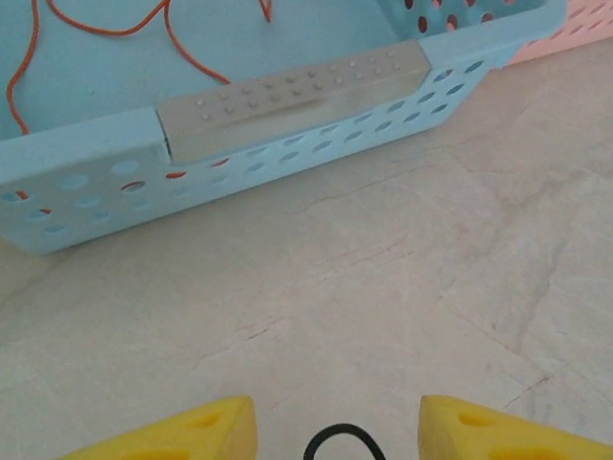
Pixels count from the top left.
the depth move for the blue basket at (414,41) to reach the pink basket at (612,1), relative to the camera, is farther
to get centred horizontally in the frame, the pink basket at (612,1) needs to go left.
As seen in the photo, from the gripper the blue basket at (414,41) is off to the right.
